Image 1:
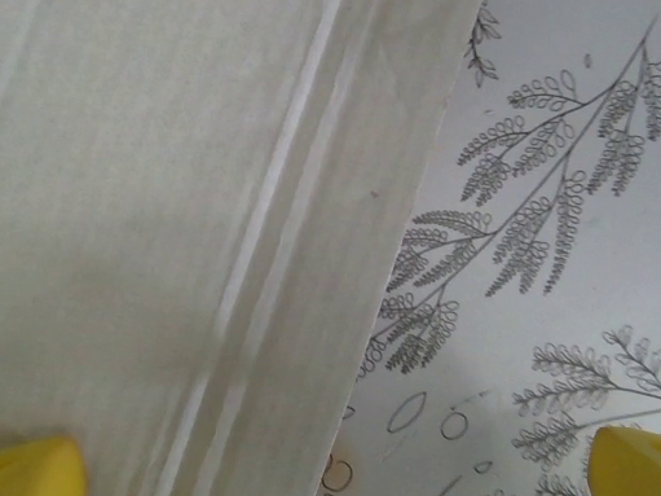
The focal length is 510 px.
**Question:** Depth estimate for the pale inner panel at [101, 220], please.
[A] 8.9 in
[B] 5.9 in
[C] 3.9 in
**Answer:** C

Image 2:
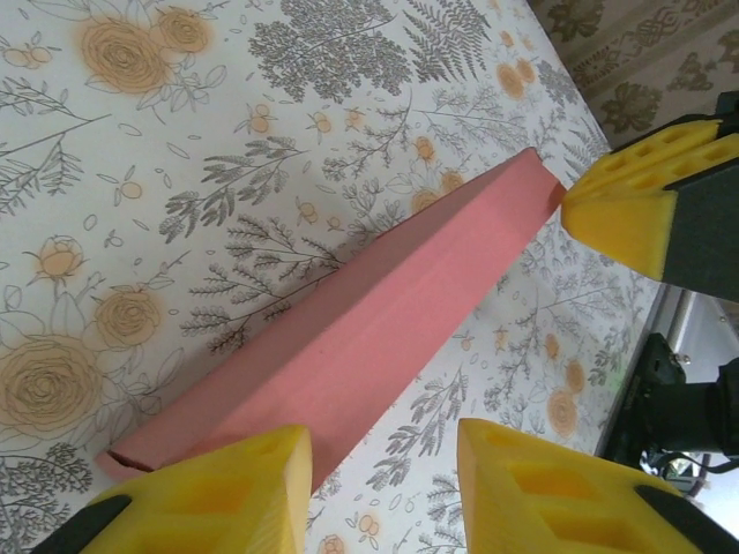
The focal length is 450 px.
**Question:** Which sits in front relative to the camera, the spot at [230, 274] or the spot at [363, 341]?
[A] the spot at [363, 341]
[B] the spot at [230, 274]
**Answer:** A

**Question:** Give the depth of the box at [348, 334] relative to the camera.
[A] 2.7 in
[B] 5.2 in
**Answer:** B

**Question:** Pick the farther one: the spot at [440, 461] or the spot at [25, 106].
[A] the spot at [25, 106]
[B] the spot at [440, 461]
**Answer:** B

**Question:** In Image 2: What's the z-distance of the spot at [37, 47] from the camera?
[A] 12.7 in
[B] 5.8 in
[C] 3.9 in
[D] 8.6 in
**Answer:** D

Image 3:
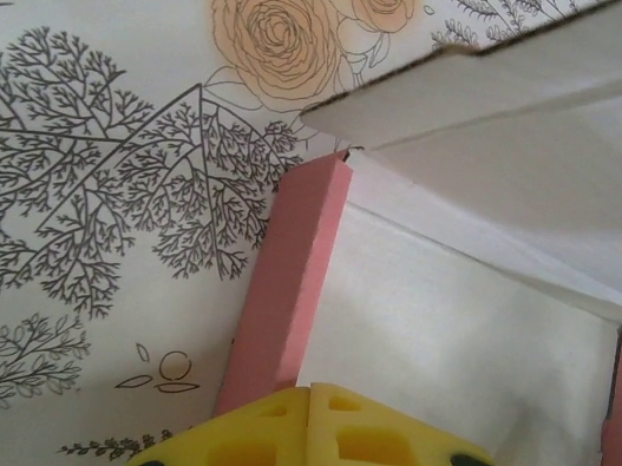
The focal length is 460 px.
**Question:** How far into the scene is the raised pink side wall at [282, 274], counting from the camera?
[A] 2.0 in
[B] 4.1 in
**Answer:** B

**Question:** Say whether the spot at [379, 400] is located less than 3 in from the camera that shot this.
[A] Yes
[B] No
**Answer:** B

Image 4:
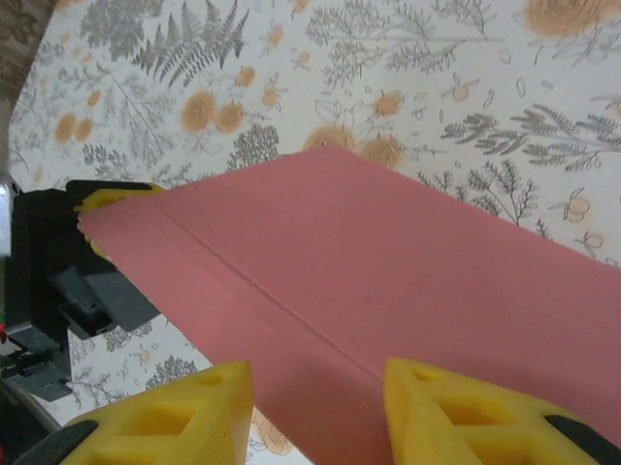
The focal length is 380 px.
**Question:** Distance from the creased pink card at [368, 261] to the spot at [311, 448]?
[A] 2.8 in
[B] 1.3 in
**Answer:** A

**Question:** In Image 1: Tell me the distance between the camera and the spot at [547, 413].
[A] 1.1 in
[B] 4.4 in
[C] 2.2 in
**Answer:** B

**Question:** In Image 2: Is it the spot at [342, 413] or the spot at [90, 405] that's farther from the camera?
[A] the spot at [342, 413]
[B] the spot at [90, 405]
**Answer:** B

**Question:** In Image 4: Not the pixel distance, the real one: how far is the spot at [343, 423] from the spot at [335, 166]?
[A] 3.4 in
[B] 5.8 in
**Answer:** B

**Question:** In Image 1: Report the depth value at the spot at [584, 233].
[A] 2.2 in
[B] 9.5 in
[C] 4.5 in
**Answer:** C

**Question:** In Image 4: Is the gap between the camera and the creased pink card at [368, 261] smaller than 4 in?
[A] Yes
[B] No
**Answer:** B

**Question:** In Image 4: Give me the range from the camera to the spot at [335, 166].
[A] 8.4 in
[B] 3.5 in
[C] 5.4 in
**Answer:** A

